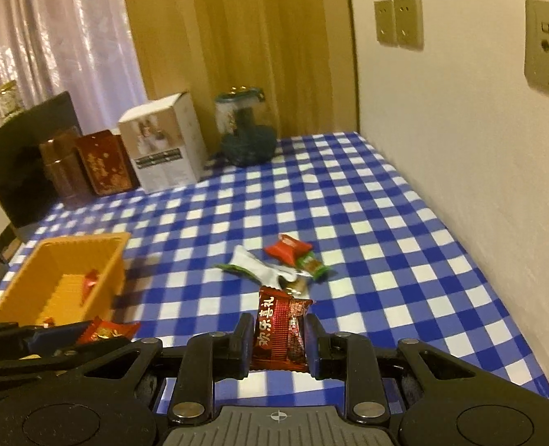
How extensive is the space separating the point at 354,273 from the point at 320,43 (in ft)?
1.805

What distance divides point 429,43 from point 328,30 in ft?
1.100

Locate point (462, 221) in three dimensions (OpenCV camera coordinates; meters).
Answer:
(0.267, -0.006, 0.383)

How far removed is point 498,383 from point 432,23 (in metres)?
0.457

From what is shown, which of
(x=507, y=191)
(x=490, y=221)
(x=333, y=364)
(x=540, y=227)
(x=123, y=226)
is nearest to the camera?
(x=333, y=364)

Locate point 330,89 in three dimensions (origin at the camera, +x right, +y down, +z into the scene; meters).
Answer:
(0.136, -0.331, 0.703)

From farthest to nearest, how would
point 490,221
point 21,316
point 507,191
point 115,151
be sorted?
point 115,151 → point 21,316 → point 490,221 → point 507,191

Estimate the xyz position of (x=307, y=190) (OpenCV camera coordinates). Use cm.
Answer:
(6.0, -6.0, 56.0)

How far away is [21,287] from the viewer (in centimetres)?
37.1

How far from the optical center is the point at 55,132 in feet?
2.710

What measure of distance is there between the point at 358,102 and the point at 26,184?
1.068m

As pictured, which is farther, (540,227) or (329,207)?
(329,207)

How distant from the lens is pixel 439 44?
33.1 centimetres

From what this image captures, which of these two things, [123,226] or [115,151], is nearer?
[123,226]

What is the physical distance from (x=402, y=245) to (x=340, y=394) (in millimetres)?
231

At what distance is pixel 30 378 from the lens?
0.091 m

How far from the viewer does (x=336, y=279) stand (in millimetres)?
375

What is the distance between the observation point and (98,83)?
1.319 metres

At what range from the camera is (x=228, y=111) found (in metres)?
0.604

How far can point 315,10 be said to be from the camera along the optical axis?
0.584 metres

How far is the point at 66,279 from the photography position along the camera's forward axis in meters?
0.453

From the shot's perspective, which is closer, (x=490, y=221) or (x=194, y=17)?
(x=490, y=221)

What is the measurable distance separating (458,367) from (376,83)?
65.0 cm
